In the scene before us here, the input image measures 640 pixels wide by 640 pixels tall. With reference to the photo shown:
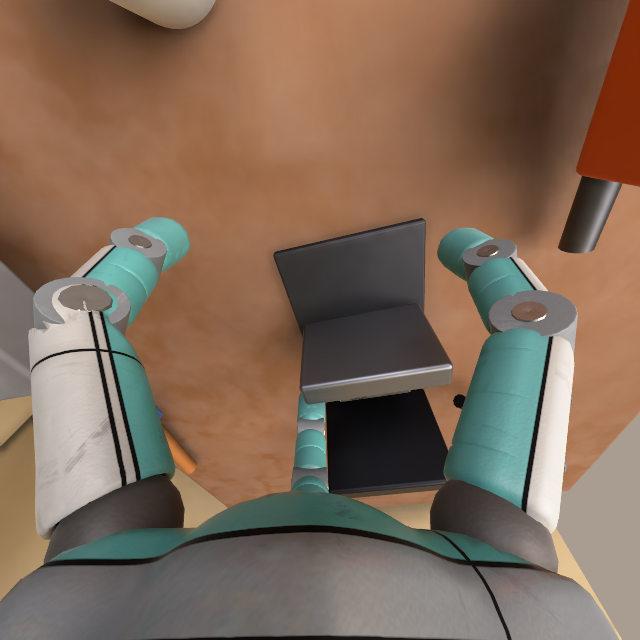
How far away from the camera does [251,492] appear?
42.6 cm

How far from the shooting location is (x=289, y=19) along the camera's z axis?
11.1cm

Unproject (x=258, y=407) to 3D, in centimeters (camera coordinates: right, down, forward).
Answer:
(-6.8, 9.6, 28.2)

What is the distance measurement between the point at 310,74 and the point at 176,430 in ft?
1.165

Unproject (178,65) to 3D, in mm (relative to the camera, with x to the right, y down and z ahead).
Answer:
(-66, -118, 119)

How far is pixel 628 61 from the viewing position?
8.9cm

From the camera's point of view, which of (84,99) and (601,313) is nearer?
(84,99)

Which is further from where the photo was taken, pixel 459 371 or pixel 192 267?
pixel 459 371

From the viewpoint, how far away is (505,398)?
5.3 cm

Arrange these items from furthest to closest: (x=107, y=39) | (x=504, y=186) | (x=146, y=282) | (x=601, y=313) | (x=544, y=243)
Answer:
1. (x=601, y=313)
2. (x=544, y=243)
3. (x=504, y=186)
4. (x=107, y=39)
5. (x=146, y=282)

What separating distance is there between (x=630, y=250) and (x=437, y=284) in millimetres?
128

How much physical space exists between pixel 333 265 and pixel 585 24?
0.507ft

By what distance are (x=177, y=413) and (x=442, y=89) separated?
1.146 ft

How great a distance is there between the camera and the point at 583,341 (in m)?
0.226

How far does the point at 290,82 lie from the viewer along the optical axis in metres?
0.123

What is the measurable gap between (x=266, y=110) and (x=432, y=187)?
100 mm

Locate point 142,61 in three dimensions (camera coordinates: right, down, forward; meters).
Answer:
(-0.082, -0.119, 0.119)

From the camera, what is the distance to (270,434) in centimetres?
31.7

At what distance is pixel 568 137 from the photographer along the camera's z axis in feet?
0.449

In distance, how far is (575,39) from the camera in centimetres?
11.5

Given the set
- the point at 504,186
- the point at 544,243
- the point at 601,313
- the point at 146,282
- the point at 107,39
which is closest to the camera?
the point at 146,282

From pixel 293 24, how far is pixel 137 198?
0.394 ft

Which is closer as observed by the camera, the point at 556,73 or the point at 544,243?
the point at 556,73
